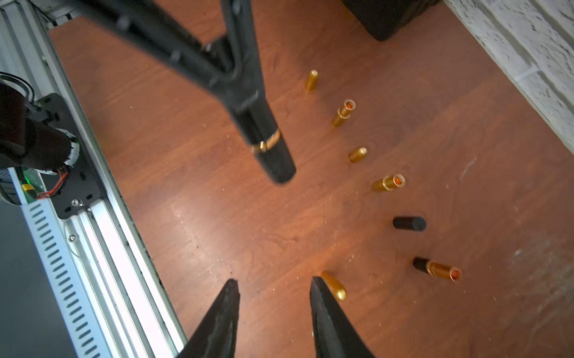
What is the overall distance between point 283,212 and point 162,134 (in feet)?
0.778

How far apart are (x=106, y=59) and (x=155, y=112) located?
0.134m

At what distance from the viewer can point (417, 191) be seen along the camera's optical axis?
1.155 feet

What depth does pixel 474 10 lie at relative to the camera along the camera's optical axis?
0.421m

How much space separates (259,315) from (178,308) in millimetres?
119

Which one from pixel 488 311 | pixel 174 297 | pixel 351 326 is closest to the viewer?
pixel 351 326

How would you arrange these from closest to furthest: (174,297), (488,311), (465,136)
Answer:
(174,297) < (488,311) < (465,136)

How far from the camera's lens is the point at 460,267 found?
0.338 metres

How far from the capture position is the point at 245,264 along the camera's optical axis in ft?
1.017

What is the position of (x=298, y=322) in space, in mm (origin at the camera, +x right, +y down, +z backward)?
(16, 199, -304)

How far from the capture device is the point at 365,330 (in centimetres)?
31.1

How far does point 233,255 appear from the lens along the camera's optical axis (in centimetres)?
31.0

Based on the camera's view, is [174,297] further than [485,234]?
No

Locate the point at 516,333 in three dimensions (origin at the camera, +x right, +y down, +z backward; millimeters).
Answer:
(349, 220, -328)

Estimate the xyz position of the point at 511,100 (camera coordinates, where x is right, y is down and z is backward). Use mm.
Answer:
(419, -137, -397)

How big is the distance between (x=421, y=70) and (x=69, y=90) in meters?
0.639

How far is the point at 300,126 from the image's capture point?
354 millimetres

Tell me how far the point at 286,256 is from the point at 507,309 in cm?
35.2

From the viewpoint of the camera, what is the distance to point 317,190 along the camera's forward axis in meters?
0.338

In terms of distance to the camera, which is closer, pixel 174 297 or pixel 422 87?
pixel 174 297

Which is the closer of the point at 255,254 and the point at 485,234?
the point at 255,254

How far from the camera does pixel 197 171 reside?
0.326 m

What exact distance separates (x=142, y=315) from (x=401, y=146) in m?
0.482
